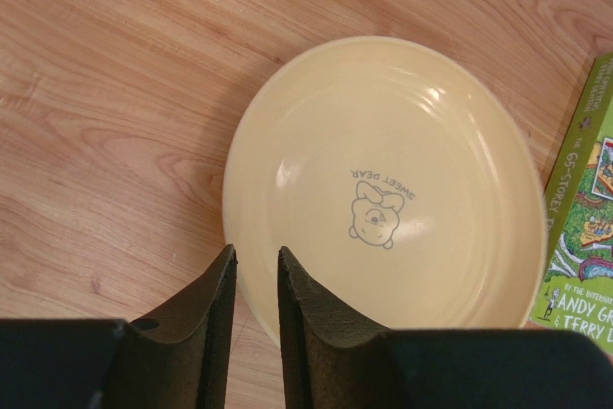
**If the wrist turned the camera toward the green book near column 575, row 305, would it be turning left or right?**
Right

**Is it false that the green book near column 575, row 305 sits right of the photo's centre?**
No

